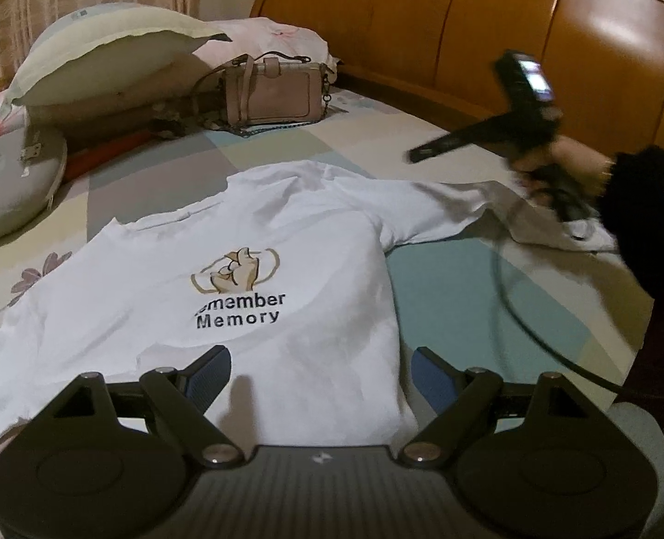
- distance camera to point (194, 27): 19.2 in
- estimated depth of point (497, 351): 10.9 in
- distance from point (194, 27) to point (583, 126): 29.2 in
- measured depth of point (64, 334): 10.0 in
